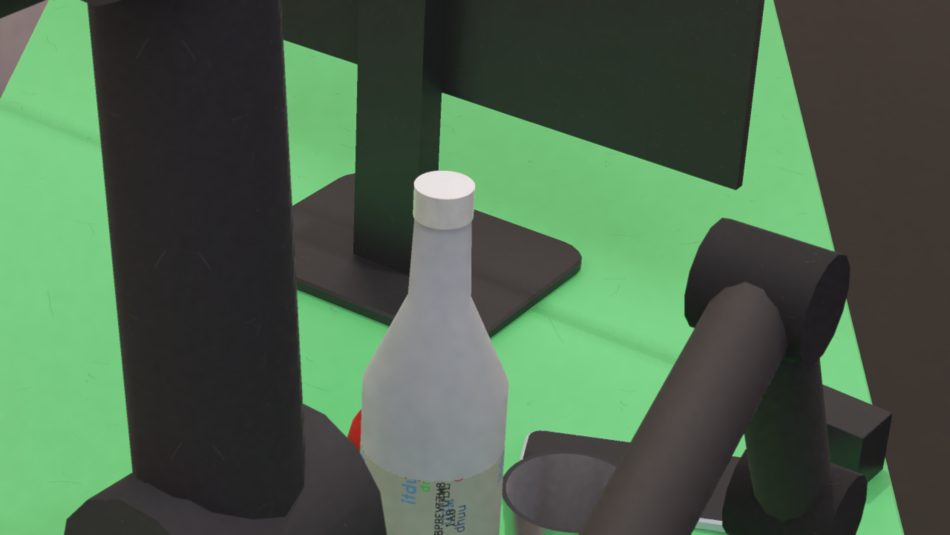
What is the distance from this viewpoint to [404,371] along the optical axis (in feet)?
3.631

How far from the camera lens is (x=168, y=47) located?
0.852 meters

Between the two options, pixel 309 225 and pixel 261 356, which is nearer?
pixel 261 356

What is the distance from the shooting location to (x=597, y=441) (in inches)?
55.68

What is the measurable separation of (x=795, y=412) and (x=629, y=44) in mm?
437

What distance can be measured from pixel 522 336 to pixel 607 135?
163 mm

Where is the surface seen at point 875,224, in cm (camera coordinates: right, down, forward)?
(65.3, -7.0, 358.3)

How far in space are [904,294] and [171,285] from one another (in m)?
2.608

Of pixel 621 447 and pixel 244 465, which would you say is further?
pixel 621 447

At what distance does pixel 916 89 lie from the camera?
4051mm

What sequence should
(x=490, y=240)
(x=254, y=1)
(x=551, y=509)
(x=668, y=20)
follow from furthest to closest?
(x=490, y=240) > (x=668, y=20) > (x=551, y=509) > (x=254, y=1)

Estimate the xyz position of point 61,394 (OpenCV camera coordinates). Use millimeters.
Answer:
(-273, 83, 1448)

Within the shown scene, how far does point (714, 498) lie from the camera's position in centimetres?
136.6

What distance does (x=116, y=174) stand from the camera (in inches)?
35.12

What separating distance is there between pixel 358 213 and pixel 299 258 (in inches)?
2.16

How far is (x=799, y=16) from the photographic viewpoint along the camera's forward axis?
4.325 meters

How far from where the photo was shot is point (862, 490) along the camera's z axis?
3.766 ft
